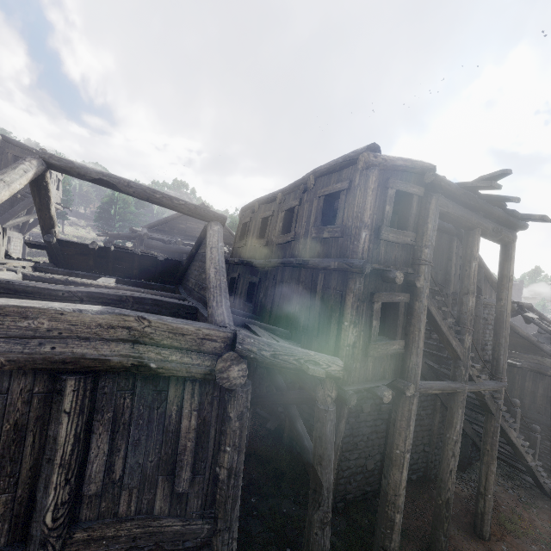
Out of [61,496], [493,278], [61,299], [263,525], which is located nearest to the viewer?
[61,496]

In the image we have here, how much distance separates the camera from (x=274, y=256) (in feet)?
33.5

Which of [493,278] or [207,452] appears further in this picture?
[493,278]

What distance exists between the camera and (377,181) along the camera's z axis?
659 centimetres

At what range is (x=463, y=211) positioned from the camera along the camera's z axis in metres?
7.84

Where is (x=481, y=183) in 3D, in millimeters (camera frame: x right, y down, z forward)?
(5204, -2314, 6953)

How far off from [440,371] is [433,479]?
507 cm

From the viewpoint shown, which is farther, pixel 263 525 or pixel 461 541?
pixel 461 541

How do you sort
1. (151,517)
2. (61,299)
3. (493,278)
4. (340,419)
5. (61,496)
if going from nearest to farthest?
(61,496), (151,517), (61,299), (340,419), (493,278)

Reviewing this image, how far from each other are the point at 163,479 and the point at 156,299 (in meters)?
3.41

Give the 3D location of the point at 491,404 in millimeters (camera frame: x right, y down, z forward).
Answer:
(7082, 4227, 9047)

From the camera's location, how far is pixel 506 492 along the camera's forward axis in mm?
11492

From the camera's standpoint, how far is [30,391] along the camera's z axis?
3.54 meters

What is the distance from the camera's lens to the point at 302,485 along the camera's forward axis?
9.43 meters

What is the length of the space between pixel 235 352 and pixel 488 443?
395 inches

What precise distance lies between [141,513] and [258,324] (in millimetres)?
4149

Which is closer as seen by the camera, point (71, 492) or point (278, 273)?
point (71, 492)

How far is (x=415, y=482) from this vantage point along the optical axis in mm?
10836

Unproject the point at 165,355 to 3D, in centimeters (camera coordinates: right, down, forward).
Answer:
(-165, 121, 415)

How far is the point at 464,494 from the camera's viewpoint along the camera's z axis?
10859 mm

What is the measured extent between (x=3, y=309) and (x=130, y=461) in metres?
2.66

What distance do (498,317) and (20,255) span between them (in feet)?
99.0

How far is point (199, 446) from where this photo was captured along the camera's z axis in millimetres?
4441
